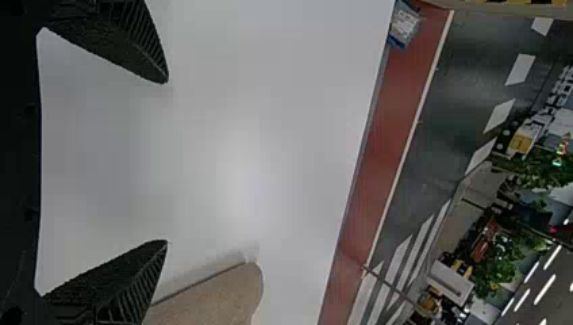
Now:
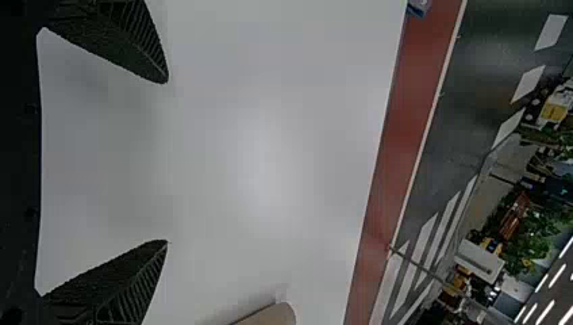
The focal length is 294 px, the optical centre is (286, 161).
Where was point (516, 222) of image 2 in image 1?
[486, 246]
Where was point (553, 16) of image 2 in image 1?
[522, 56]
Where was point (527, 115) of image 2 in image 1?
[498, 145]
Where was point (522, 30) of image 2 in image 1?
[494, 66]
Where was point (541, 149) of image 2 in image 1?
[510, 177]
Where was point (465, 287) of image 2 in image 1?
[436, 309]
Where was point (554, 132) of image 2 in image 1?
[522, 161]
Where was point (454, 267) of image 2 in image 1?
[426, 288]
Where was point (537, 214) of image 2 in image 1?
[505, 239]
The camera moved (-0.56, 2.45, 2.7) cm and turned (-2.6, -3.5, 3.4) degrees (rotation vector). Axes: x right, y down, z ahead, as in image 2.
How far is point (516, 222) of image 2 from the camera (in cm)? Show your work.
Same point in image 1: (486, 246)
Lens distortion: small
Corrected for the turn = (486, 246) rotated by (2.6, 3.5, -3.4) degrees = (515, 222)
Disparity in x = 515 − 516 = -1 px, too small to triangulate
Depth ≈ 898.3 cm
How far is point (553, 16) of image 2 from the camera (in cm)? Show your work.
Same point in image 1: (522, 56)
Lens distortion: small
Corrected for the turn = (522, 56) rotated by (2.6, 3.5, -3.4) degrees = (550, 19)
Disparity in x = 550 − 553 = -3 px, too small to triangulate
Depth ≈ 491.9 cm
